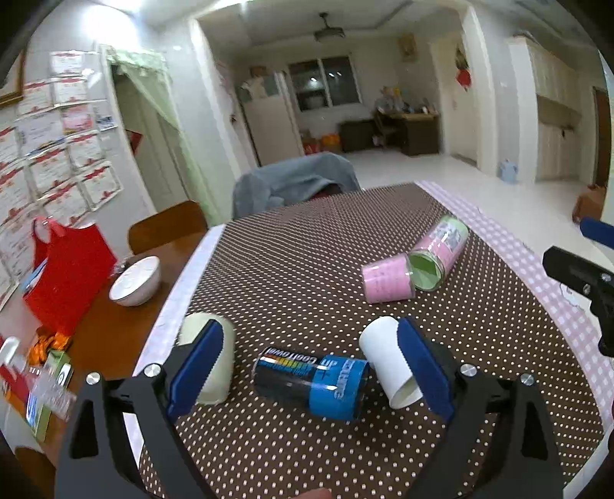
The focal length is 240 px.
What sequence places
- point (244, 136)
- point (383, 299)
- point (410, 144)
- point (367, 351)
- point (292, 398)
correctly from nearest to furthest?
point (292, 398)
point (367, 351)
point (383, 299)
point (244, 136)
point (410, 144)

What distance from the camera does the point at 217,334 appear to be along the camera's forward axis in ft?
0.346

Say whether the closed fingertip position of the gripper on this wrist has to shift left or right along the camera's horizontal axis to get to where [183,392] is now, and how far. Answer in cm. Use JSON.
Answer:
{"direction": "left", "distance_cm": 4.6}

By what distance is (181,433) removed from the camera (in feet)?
0.674

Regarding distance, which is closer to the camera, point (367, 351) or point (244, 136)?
point (367, 351)

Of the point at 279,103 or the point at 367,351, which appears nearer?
the point at 367,351

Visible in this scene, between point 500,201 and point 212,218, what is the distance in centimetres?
294.9

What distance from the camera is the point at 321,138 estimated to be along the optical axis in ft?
14.090

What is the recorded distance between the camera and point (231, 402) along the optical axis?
243 mm

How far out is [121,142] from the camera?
959 millimetres

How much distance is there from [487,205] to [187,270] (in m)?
2.394

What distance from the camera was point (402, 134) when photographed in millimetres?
3286

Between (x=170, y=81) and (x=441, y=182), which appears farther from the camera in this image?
(x=441, y=182)

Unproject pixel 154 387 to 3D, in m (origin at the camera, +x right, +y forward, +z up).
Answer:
(-0.054, 0.061, -0.046)

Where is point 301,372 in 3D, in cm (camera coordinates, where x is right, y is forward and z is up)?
(-0.7, 20.1, -10.8)

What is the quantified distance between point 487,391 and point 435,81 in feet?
13.932

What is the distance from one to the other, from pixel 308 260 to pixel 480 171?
3270 mm

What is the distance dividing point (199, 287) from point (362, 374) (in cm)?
39.3

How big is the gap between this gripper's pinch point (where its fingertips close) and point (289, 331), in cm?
20.7

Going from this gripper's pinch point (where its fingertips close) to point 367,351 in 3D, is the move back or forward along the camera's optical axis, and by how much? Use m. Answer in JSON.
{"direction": "forward", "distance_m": 0.102}

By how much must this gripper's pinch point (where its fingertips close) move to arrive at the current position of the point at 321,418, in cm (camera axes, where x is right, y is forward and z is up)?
(1.4, 8.0, -13.9)

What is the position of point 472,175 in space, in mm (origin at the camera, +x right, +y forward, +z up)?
(2077, 2334, 1030)

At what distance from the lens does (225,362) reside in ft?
0.816

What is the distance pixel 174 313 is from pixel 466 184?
9.466 ft

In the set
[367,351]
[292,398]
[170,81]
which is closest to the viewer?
[292,398]

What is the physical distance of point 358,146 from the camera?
4194mm

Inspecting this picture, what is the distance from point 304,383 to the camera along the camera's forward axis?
7.59 inches
